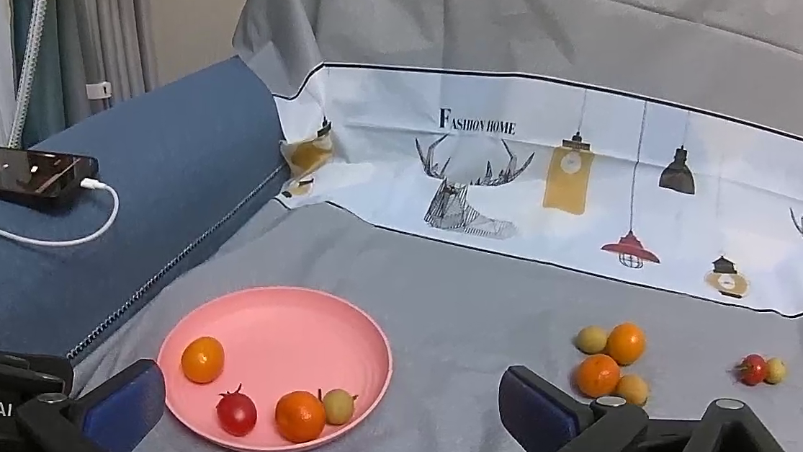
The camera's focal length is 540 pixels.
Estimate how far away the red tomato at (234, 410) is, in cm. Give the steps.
True size ~ 3.4 cm
Opposite edges: (226, 393), (247, 433)
Size in pixels = sqrt((247 - 226)**2 + (433 - 393)**2) = 45 px
Distance from the camera = focal length * true size / size in pixels = 540 * 3.4 / 45 = 40.8 cm
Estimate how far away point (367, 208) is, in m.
0.692
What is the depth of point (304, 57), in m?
0.731
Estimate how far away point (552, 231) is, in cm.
64.2
